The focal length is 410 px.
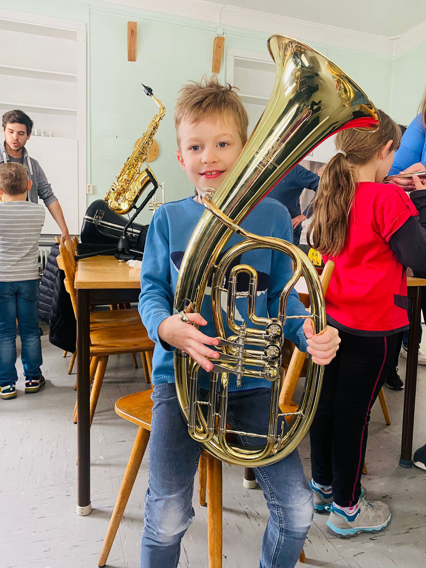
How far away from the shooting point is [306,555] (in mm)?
1055

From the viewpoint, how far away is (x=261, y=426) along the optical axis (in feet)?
2.65

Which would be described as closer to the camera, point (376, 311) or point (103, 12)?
point (376, 311)

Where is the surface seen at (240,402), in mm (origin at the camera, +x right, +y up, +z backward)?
(57, -245, -847)

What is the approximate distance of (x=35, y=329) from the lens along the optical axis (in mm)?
2109

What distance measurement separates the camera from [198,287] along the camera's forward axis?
0.68 meters

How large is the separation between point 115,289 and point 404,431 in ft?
3.82

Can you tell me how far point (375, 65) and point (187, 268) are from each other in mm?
4501

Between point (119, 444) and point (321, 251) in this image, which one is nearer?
point (321, 251)

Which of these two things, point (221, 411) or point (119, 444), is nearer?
point (221, 411)

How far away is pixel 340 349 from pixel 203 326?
0.49 metres

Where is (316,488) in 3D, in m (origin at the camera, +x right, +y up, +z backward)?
(0.32, -0.63, -1.26)

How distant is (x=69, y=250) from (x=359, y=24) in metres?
3.77

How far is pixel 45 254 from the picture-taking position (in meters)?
3.41

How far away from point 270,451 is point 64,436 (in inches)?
47.5

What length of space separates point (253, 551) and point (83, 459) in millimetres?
528

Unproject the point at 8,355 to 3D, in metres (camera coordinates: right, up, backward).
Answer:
(-1.01, -0.35, -2.02)

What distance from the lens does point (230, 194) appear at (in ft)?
2.12

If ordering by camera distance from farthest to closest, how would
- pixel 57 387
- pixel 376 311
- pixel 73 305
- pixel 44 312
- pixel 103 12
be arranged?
pixel 103 12
pixel 44 312
pixel 57 387
pixel 73 305
pixel 376 311

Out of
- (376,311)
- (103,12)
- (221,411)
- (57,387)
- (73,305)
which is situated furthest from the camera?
(103,12)

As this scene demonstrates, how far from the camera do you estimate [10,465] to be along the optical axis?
1420 mm

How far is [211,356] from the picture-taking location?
0.62 m

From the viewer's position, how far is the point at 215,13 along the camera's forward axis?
3.65m
